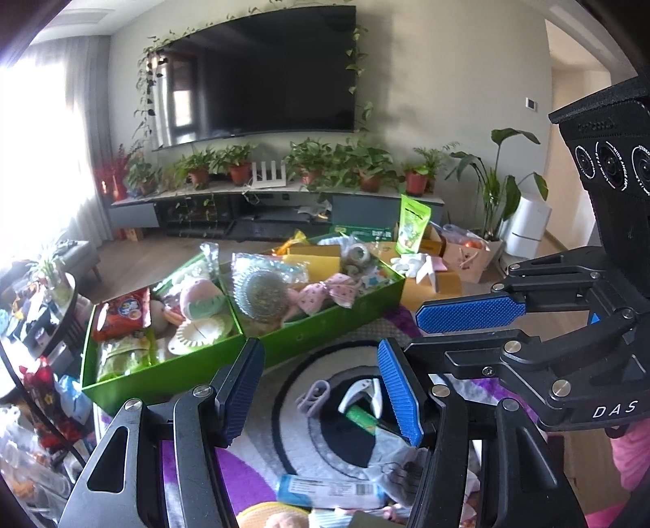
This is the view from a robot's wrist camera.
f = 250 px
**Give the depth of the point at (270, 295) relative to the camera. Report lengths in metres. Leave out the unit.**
0.338

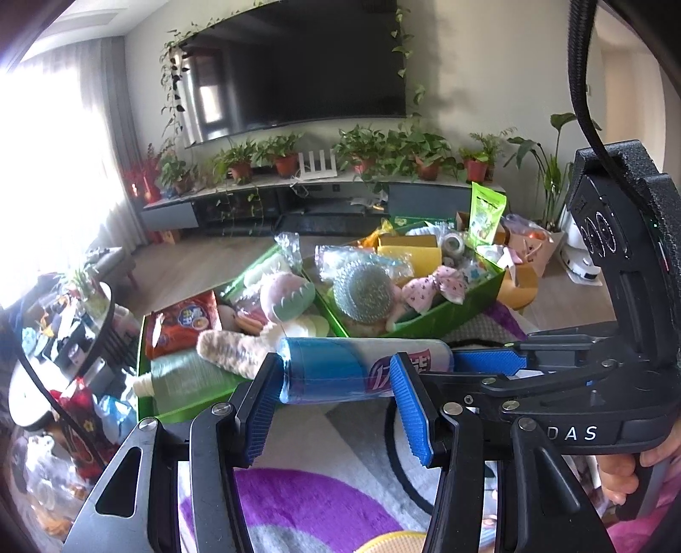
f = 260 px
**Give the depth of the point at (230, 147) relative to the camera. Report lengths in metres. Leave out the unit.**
1.515

